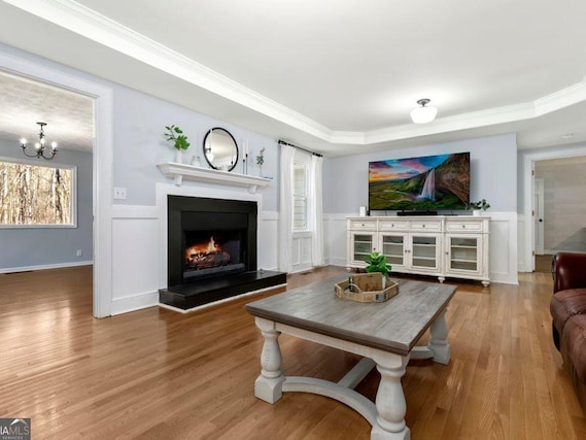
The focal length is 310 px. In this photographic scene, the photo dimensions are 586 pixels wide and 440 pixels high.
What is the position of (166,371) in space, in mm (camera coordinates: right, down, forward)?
(-744, 891, 1817)

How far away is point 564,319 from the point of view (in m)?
1.64

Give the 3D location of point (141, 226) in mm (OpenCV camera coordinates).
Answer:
(-1525, 62, 3114)

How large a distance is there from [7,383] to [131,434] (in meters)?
0.96

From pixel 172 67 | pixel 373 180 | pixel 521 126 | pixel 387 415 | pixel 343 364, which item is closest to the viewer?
pixel 387 415

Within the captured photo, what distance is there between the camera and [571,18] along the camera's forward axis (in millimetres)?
2182

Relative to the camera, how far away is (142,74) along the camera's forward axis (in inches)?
108

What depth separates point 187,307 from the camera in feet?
9.64

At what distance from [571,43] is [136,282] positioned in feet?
14.3

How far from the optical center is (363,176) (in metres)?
5.77

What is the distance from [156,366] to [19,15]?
2.37 m

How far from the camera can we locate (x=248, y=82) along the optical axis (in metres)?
3.28

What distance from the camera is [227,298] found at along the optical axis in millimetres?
3322

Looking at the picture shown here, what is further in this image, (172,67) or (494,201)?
(494,201)

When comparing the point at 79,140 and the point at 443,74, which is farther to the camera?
the point at 79,140

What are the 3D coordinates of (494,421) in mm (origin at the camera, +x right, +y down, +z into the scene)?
(892, 892, 1355)

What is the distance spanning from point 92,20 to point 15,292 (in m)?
3.46

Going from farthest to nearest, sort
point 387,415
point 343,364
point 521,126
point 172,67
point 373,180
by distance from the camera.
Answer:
point 373,180 > point 521,126 > point 172,67 > point 343,364 > point 387,415

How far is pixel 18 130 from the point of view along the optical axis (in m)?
4.94

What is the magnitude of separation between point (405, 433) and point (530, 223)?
5500 mm

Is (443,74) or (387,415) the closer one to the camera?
(387,415)

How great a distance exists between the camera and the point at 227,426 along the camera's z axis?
1.33 metres

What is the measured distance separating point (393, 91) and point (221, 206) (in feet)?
7.97
